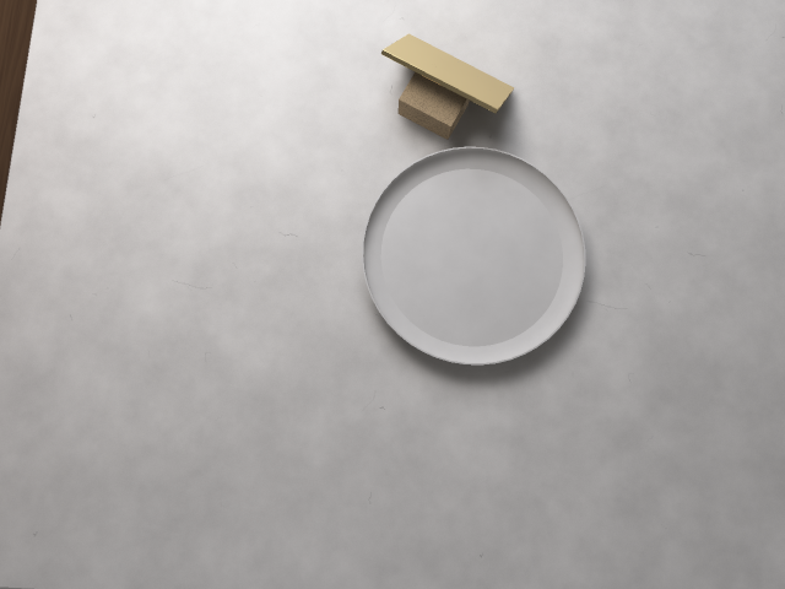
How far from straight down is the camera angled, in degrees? 10 deg
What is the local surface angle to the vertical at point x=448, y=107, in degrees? 90 deg
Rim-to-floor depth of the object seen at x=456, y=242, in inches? 0.5 in
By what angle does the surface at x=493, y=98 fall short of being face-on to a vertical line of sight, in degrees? 41 deg
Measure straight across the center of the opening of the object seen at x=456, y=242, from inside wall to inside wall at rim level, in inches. 8.2 in
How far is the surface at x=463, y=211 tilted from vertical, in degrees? 90 deg
